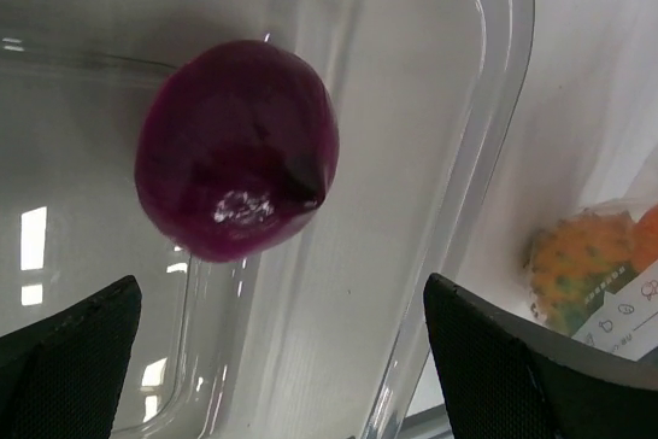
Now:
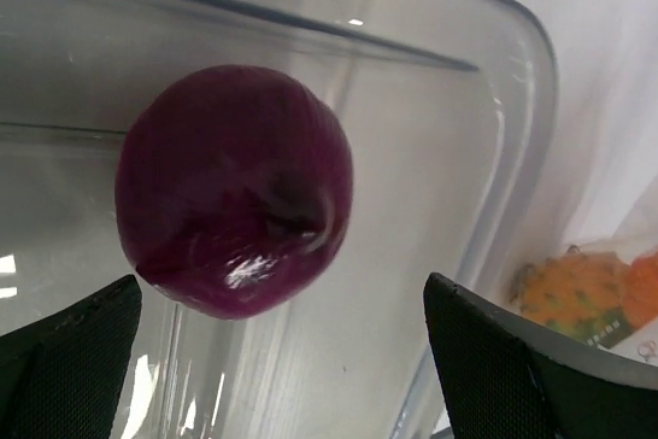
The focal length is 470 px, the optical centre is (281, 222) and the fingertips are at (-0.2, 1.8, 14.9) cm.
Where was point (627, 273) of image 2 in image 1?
[637, 227]
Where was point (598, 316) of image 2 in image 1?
[607, 268]
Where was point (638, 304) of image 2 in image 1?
[645, 253]
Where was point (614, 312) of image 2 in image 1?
[622, 263]
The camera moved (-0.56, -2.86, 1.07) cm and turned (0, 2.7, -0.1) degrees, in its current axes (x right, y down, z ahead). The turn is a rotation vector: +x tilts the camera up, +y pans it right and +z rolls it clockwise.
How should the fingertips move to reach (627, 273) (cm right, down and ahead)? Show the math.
Match in image 1: (637, 227)
Lens distortion: small
With the camera's turn undone = (637, 227) rotated by (0, -2.7, 0.1) degrees = (603, 227)
Parallax in y = 227 − 273 = -46 px
Pixels from centre = 227 − 222 = 5 px
Depth = (focal length × move down − pixels from centre × move ahead) / parallax = (470 × (-2.86) − 5 × 1.07) / (-46) = (-1344.2 − 5.35) / (-46) = -1349.55 / (-46) = 29.3 cm
Right of the camera ≈ 22.1 cm
Down from the camera ≈ 3.3 cm
From the fingertips = (right, down, depth) − fingertips = (22.1, 3.3, 29.3) − (-0.2, 1.8, 14.9) = (22.3, 1.5, 14.4) cm
Would closing now pinch that exact spot? no
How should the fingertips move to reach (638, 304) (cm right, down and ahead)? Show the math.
Match in image 1: (645, 253)
Lens distortion: small
With the camera's turn undone = (645, 253) rotated by (0, -2.7, 0.1) degrees = (611, 253)
Parallax in y = 253 − 304 = -51 px
Pixels from centre = 253 − 222 = 31 px
Depth = (focal length × move down − pixels from centre × move ahead) / parallax = (470 × (-2.86) − 31 × 1.07) / (-51) = (-1344.2 − 33.17) / (-51) = -1377.37 / (-51) = 27.0 cm
Right of the camera ≈ 21.0 cm
Down from the camera ≈ 4.9 cm
From the fingertips = (right, down, depth) − fingertips = (21.0, 4.9, 27.0) − (-0.2, 1.8, 14.9) = (21.2, 3.1, 12.1) cm
Would closing now pinch that exact spot? no
